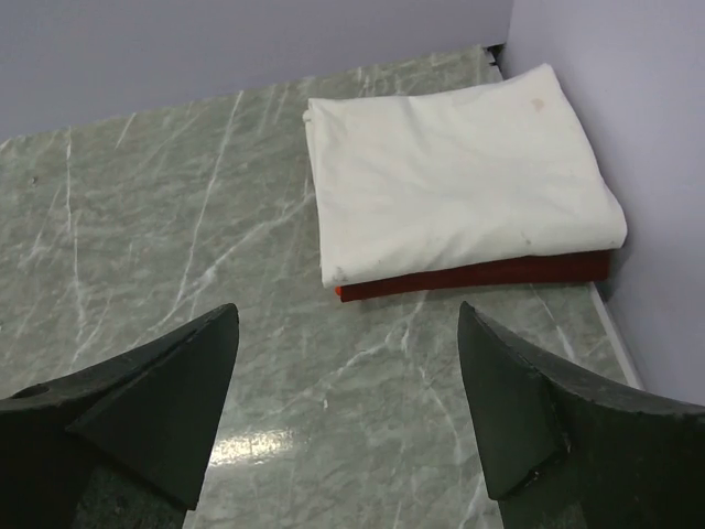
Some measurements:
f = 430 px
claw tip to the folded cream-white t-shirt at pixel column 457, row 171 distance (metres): 0.295
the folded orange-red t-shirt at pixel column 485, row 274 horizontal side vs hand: right
